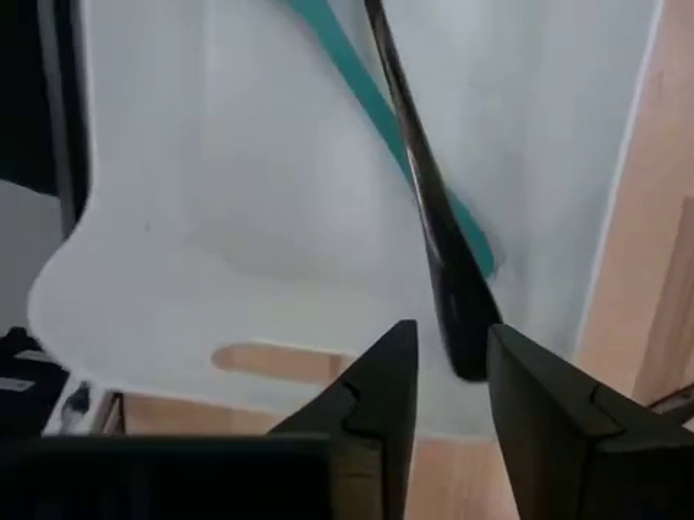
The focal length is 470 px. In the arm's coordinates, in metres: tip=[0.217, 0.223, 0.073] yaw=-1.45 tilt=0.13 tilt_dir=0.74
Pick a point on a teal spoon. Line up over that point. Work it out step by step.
Teal spoon: pixel (344, 59)
Going straight down, the gripper lands at: (454, 258)
Error right in the picture ≈ -0.041 m
Error up in the picture ≈ 0.074 m
Picture right, in the arm's axes = (cos(yaw), sin(yaw)) = (cos(-1.45), sin(-1.45)) = (0.121, -0.993)
Picture up, in the arm's axes = (-sin(yaw), cos(yaw)) = (0.993, 0.121)
Move = error right × picture right + error up × picture up = -0.041 × (0.121, -0.993) + 0.074 × (0.993, 0.121) = (0.069, 0.050) m
Goal = tip + move = (0.217, 0.223) + (0.069, 0.050) = (0.286, 0.273) m
Length of the move = √(0.069² + 0.050²) = 0.085 m
Lined up before moving (within 0.02 m)? 0.085 ≥ 0.02, so no
